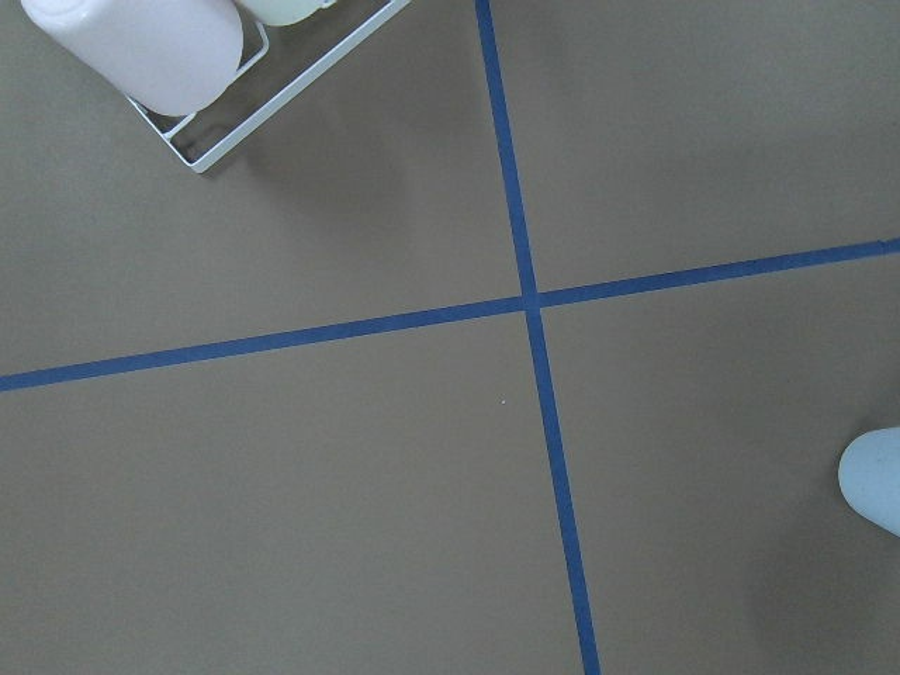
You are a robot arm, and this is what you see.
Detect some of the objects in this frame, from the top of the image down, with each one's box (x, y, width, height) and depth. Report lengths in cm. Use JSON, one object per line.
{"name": "white cup", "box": [21, 0, 222, 117], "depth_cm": 32.1}
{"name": "white wire rack", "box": [129, 0, 282, 173], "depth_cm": 44.0}
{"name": "light blue object", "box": [838, 428, 62, 108], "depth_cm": 38.8}

